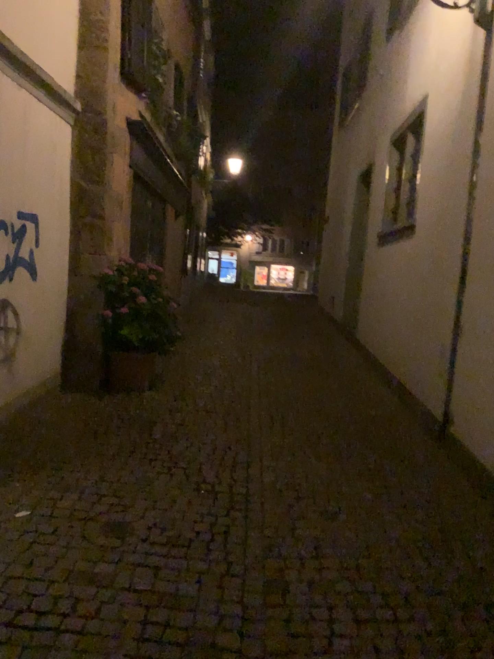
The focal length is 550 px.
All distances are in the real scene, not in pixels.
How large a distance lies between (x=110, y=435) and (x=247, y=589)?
2043 mm

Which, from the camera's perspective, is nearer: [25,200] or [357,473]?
[357,473]

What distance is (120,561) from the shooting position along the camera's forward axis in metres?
2.67

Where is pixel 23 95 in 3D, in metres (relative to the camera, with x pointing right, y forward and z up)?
(-1.60, 3.93, 1.63)

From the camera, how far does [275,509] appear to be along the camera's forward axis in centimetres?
335

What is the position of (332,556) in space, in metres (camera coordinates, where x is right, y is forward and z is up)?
(0.45, 2.85, -1.22)

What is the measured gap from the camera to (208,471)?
12.6 ft

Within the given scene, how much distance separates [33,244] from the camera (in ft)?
14.3

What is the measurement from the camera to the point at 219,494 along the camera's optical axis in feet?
11.5

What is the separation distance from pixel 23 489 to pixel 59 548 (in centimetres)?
71

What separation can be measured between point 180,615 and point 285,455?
1970mm

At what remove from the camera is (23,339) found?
14.4 ft

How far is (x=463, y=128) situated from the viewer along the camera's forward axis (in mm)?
4527

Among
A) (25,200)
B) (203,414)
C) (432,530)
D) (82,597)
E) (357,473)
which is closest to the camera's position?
(82,597)

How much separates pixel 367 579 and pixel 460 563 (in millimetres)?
540

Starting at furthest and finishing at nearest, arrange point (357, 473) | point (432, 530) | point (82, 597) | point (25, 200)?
point (25, 200), point (357, 473), point (432, 530), point (82, 597)

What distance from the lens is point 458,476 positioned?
153 inches

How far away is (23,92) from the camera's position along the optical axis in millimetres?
3918

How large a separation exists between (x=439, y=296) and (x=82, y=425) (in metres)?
3.18

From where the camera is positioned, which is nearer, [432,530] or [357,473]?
[432,530]

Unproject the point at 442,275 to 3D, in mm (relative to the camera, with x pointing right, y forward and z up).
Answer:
(1687, 4688, 402)

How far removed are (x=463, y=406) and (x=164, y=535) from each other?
2.42 metres
